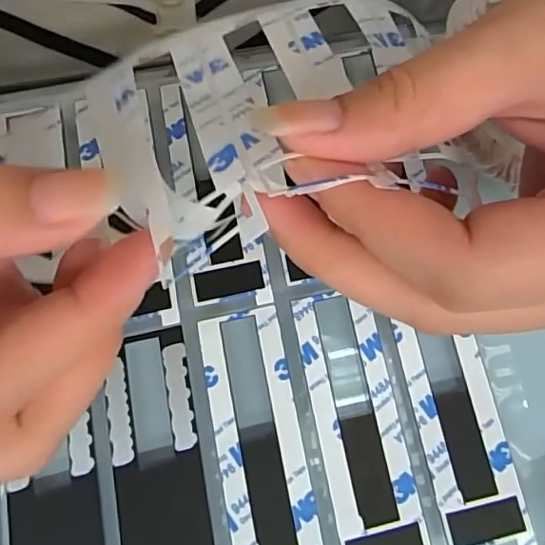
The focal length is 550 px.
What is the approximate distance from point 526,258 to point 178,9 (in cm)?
24.7

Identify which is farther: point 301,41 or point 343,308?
point 343,308

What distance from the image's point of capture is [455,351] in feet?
0.620

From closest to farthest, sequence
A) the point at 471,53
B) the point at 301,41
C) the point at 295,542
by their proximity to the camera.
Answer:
the point at 471,53 < the point at 301,41 < the point at 295,542

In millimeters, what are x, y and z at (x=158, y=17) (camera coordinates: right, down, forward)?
(-61, -139, 285)

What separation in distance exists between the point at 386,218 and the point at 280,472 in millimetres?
110

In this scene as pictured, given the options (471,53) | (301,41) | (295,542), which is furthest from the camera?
(295,542)

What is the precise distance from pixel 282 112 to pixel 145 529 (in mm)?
357

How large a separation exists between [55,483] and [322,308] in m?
0.286

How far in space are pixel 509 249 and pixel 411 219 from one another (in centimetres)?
1.9

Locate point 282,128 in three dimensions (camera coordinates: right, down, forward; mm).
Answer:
(2, -30, 110)

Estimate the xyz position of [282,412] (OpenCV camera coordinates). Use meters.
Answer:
(0.005, 0.045, 0.189)

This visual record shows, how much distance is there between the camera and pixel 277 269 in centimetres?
19.6

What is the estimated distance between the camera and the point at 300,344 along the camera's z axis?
19.2 cm

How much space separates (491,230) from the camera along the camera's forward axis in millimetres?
98

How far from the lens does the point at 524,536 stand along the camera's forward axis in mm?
179

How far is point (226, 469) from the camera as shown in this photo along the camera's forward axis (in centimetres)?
18.7

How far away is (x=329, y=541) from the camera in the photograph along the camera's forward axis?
0.182m

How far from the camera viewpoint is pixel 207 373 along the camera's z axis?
192 mm

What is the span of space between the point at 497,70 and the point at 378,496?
0.448 feet

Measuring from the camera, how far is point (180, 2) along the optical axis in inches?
10.82

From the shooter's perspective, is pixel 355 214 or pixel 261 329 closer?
pixel 355 214
